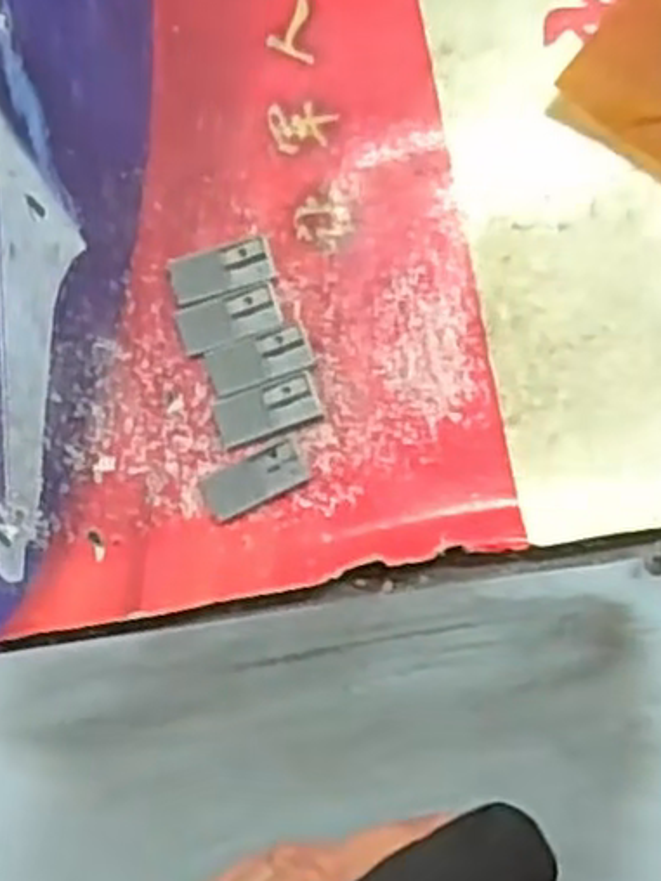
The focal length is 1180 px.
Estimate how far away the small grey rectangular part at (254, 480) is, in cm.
31.7
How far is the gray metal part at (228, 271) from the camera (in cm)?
32.4
